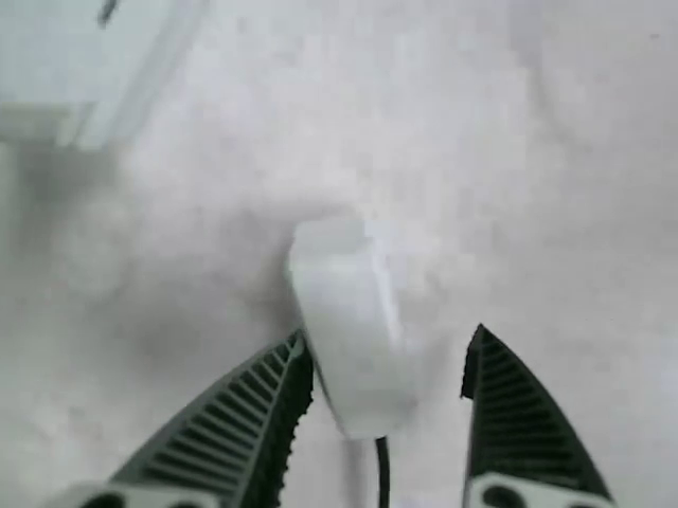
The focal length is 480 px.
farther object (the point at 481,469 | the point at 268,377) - the point at 268,377
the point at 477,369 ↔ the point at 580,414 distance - 5.0 cm
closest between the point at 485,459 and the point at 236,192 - the point at 485,459
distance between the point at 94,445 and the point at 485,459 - 11.5 cm
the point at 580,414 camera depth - 13.4 cm
